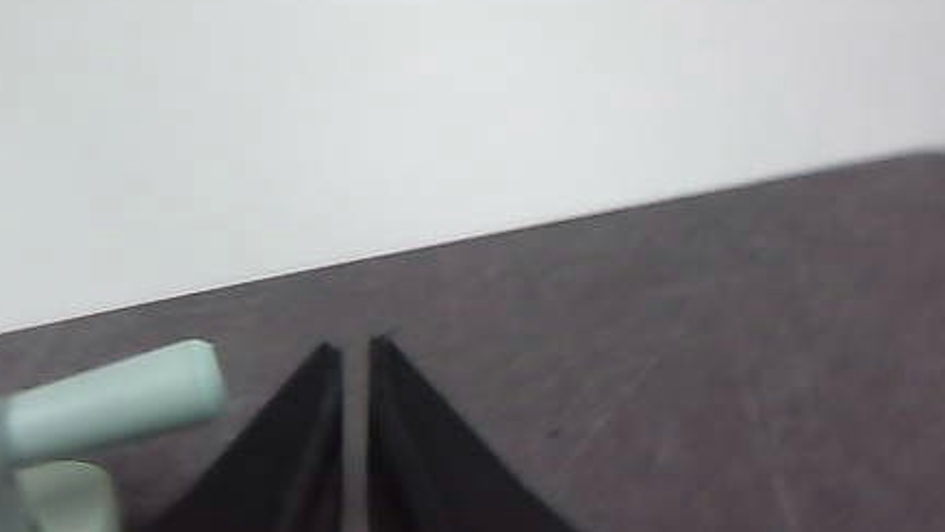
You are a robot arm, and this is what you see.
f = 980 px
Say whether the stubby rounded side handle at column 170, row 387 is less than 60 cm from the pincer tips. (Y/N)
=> Y
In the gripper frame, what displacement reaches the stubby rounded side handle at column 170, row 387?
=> 6.6 cm to the left, then 14.3 cm down, then 19.8 cm forward
